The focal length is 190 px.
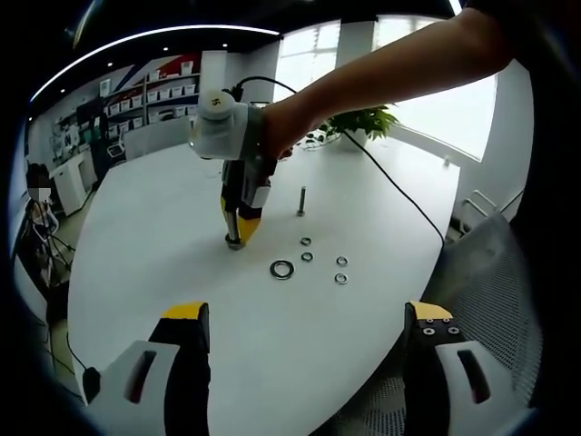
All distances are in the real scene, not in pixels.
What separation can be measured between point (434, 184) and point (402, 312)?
716 mm

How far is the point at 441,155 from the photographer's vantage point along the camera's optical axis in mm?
1719

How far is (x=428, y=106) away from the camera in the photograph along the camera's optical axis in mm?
1630

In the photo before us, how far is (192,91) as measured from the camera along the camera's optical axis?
125.63 inches

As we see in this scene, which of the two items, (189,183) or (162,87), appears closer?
(189,183)

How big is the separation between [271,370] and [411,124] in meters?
2.635

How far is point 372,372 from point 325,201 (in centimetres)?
36.3

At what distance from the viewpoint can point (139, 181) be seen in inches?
18.30

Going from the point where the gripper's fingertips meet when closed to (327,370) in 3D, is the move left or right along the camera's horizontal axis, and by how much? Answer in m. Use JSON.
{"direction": "right", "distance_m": 0.024}

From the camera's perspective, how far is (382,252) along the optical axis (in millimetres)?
314

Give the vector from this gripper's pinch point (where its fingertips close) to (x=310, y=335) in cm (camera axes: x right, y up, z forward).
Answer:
(0.8, -7.0, 7.5)

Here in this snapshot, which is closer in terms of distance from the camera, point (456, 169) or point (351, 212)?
point (351, 212)

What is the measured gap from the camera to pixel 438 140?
5.558 feet

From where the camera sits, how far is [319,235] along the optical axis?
0.338 metres

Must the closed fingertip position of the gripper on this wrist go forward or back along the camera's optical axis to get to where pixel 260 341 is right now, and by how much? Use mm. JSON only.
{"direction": "forward", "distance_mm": 63}

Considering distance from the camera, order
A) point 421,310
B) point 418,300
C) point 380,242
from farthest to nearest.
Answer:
point 380,242 → point 418,300 → point 421,310

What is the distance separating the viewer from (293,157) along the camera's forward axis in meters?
0.701

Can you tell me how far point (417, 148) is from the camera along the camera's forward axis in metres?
1.539

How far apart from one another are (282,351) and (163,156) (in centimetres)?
90.6

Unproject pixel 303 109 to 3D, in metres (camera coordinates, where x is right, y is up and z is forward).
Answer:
(0.003, 0.130, 0.194)

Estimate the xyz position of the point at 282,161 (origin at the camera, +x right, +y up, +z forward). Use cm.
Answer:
(-6.4, 21.5, 65.1)

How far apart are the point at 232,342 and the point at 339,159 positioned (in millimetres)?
739

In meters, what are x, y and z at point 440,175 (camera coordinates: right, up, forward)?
(0.798, 0.266, 0.863)

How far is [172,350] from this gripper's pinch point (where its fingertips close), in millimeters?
85

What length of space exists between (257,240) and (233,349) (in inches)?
7.17

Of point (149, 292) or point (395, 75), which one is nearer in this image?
point (395, 75)

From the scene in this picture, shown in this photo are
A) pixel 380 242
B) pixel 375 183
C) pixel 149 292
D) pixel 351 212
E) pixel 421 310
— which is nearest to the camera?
pixel 421 310
